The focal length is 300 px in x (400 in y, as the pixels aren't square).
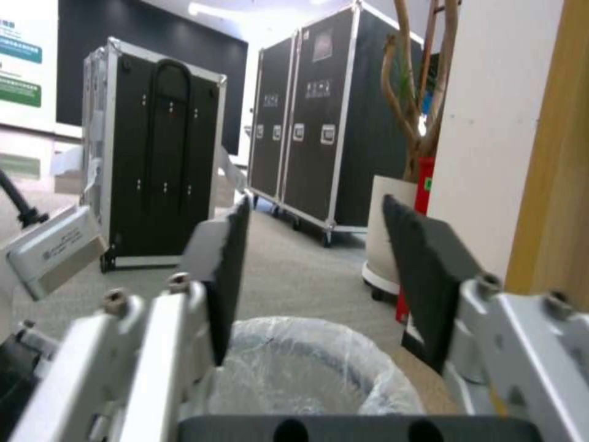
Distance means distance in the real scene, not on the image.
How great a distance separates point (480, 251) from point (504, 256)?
0.067 m

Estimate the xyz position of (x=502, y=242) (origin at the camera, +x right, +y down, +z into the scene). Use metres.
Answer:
(0.611, 0.044, 0.861)

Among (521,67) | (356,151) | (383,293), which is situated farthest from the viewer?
(356,151)

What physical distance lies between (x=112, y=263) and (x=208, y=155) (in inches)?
19.95

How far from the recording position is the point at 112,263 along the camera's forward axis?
116.3cm

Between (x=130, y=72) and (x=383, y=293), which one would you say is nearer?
(x=130, y=72)

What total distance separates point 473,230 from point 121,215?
4.159 ft

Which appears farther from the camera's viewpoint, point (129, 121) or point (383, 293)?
point (383, 293)

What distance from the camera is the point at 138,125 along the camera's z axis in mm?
1129

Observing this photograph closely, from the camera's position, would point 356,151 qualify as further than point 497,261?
Yes

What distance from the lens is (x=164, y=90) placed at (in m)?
1.164

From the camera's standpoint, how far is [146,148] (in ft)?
3.812

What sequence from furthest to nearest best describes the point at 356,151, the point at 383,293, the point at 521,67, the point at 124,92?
the point at 356,151
the point at 383,293
the point at 124,92
the point at 521,67

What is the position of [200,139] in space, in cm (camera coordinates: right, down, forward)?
(-40.7, -27.0, 127.9)

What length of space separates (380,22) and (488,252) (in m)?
1.657

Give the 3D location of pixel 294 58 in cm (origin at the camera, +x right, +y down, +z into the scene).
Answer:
(-0.6, -111.3, 266.5)

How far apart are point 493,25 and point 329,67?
145.4 cm

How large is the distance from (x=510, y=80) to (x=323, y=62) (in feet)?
5.397

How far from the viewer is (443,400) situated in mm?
845

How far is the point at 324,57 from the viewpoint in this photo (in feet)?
7.536

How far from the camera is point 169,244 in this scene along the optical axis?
1293 millimetres

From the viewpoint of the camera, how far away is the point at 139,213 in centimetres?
119.1

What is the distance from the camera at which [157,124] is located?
1169 mm
